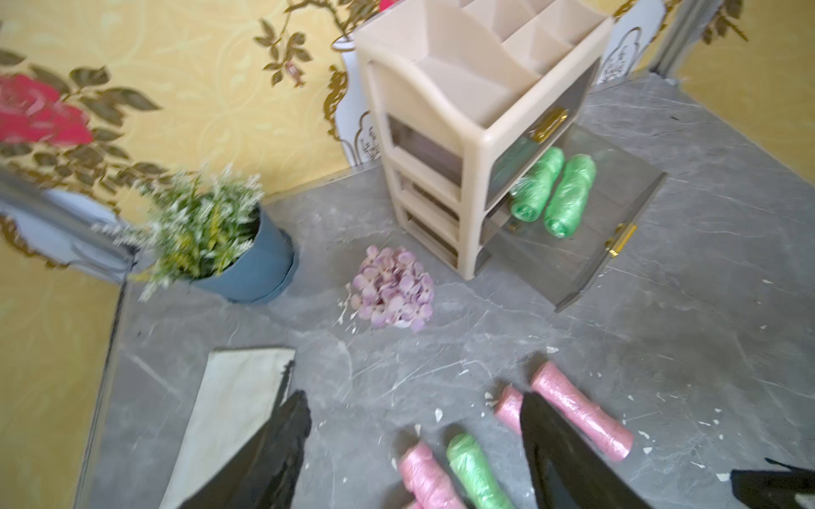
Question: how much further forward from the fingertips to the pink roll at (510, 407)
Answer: 14.7 centimetres

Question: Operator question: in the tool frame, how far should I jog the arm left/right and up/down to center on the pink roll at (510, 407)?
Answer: right by 11.2 centimetres, down by 20.8 centimetres

